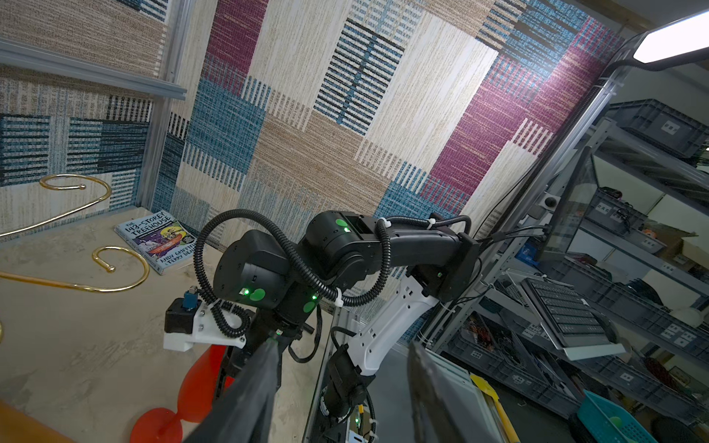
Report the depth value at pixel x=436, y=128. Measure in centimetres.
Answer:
~64.6 centimetres
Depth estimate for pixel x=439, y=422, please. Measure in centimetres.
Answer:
~6.9 centimetres
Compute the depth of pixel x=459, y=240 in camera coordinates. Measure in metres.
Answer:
~0.430 metres
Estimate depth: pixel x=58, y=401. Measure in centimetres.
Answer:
~36.1 centimetres
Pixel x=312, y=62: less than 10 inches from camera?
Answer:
nope
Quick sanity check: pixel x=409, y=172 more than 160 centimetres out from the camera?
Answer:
nope
